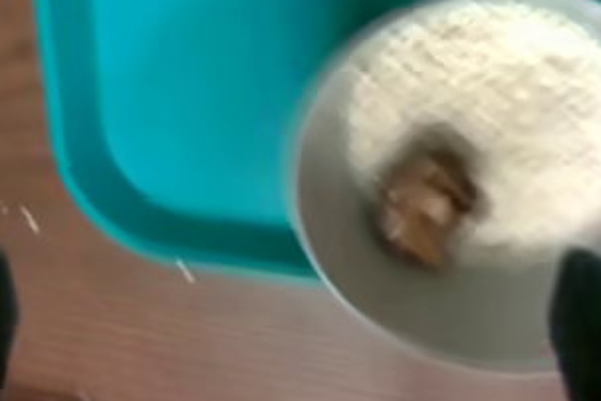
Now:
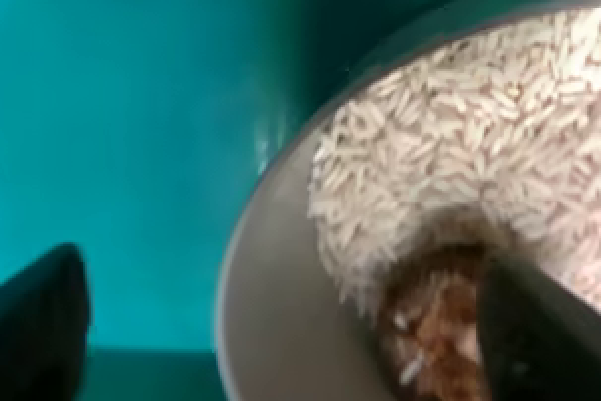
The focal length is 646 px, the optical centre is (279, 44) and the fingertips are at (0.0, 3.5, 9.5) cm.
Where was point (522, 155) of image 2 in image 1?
[478, 97]
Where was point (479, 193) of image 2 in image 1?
[450, 117]
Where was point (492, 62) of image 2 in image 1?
[465, 38]
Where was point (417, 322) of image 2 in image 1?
[404, 198]
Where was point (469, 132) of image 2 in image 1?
[449, 79]
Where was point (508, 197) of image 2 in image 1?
[468, 122]
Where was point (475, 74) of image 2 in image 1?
[455, 45]
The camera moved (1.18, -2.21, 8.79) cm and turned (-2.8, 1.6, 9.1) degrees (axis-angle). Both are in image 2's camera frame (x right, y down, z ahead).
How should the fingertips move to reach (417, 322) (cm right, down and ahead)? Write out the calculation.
In image 1: (404, 198)
Lens distortion: small
Corrected for the turn = (404, 198) rotated by (2.8, -1.6, -9.1) degrees = (404, 145)
Shift in y = 145 - 322 = -177 px
Pixels from centre = 145 - 44 = 101 px
Depth = (focal length * move down - pixels from centre * move ahead) / shift = (646 * (-2.21) - 101 * 8.79) / (-177) = (-1427.66 - 887.79) / (-177) = -2315.45 / (-177) = 13.1 cm
Right of the camera = (x - centre x) * depth / focal length = (417 - 279) * 13.1 / 646 = 2.8 cm
Down from the camera = (y - centre y) * depth / focal length = (322 - 44) * 13.1 / 646 = 5.6 cm
From the fingertips = (right, down, depth) - fingertips = (2.8, 5.6, 13.1) - (0.0, 3.5, 9.5) = (2.8, 2.1, 3.6) cm
Between the fingers? no
